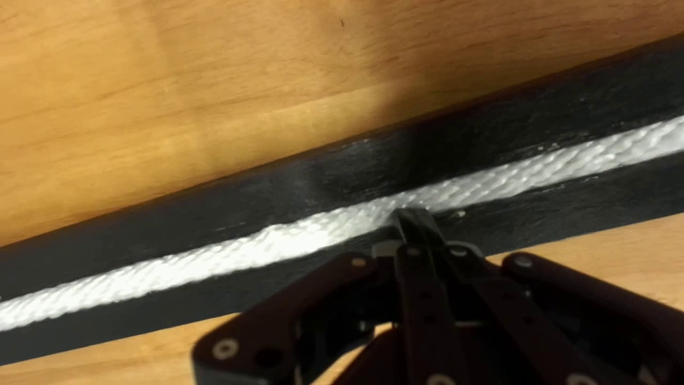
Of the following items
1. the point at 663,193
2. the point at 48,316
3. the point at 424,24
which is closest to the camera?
the point at 663,193

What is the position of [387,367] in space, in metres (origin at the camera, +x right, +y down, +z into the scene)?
(0.009, 0.036, 0.082)

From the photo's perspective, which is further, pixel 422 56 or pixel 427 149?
pixel 422 56

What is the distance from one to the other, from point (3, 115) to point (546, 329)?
30.3 centimetres

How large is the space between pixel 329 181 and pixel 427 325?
3.64 inches

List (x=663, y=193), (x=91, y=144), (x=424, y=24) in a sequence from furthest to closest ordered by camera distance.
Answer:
(x=91, y=144)
(x=424, y=24)
(x=663, y=193)

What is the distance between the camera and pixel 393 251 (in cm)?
14.2

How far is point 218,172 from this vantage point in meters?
0.233

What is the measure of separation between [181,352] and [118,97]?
188 mm

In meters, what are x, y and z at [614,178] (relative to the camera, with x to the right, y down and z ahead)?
(0.106, -0.006, 0.153)

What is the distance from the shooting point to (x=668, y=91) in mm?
140

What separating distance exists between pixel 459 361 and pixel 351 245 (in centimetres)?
10.4

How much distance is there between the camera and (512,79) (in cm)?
19.5

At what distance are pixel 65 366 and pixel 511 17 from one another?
15.66 inches

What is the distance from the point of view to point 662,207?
156 millimetres

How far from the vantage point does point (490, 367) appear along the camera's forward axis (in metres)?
0.083

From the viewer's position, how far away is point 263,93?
213mm

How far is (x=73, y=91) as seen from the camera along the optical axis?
226mm

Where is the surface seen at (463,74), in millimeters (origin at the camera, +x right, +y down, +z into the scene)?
(60, -61, 197)

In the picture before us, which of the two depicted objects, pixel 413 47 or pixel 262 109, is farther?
pixel 262 109

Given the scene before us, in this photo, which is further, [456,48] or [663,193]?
[456,48]

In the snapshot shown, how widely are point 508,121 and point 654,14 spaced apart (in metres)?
0.098

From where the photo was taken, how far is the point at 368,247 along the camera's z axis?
0.572 feet
